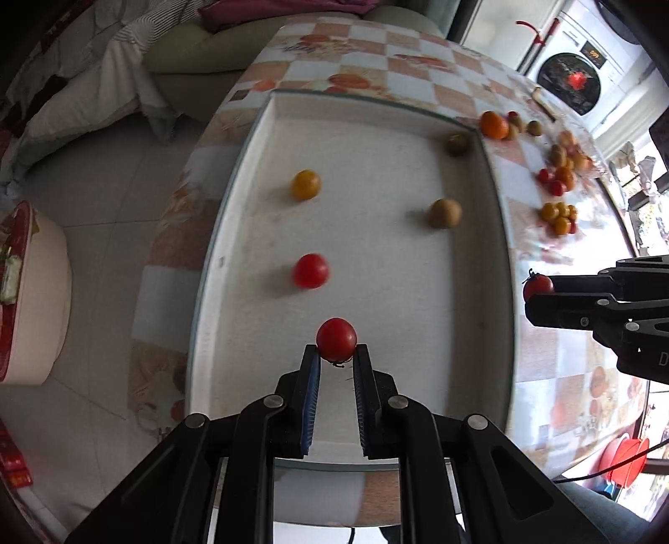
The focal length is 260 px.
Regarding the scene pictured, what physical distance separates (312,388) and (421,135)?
25.6cm

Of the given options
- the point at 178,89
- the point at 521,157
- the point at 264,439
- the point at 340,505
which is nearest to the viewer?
the point at 264,439

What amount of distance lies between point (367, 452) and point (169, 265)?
19.1 centimetres

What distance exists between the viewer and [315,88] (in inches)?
9.39

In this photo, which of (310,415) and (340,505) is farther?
(340,505)

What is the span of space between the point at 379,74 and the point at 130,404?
458 mm

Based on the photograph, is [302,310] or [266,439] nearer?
[266,439]

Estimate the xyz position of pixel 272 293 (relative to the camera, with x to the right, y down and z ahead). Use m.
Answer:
(-0.044, 0.006, 0.173)

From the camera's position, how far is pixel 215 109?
70.2 centimetres

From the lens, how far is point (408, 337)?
6.77 inches

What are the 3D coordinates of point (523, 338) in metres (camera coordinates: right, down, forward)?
(0.168, 0.049, 0.185)

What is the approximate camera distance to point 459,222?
20.1 centimetres

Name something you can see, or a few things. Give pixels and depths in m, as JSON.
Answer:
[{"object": "tray", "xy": [234, 234], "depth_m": 0.178}, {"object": "table", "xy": [540, 347], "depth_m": 0.184}]

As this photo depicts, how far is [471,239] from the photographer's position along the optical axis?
0.649 ft

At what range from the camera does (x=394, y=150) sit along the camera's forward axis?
216 millimetres

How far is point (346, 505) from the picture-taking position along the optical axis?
13.7 centimetres

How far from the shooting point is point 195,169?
0.200 meters

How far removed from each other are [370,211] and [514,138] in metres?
0.250
